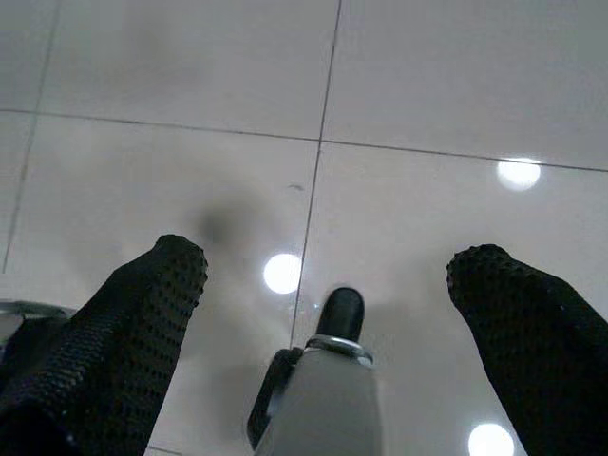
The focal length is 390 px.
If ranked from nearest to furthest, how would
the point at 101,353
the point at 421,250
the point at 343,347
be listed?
1. the point at 101,353
2. the point at 343,347
3. the point at 421,250

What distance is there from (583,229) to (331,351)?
44.2cm

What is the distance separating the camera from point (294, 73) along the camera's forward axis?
625mm

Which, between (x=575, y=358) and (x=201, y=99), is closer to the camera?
(x=575, y=358)

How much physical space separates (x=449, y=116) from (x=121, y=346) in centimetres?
61.1

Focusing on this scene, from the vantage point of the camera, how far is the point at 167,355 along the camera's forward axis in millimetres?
77

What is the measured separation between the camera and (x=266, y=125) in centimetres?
62.3

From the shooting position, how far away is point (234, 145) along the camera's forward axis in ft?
2.071

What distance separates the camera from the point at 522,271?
0.077m

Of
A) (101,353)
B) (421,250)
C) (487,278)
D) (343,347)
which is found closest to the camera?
(101,353)

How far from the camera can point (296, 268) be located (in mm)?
605

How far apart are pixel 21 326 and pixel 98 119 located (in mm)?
470

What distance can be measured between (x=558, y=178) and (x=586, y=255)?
0.118 m

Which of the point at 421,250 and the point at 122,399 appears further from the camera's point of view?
the point at 421,250

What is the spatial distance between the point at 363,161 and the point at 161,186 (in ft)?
1.112

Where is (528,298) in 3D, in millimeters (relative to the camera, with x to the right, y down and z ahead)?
(43, 14, 73)

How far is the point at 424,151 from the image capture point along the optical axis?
0.589 m

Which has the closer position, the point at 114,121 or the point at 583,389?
the point at 583,389

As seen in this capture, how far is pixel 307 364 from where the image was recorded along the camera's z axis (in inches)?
10.51

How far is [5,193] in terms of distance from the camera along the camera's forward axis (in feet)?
2.291

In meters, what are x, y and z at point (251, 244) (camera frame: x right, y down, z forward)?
(-0.087, 0.029, 0.622)

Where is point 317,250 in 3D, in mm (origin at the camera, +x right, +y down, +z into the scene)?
(20, 37, 601)

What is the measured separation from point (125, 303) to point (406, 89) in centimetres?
60.8
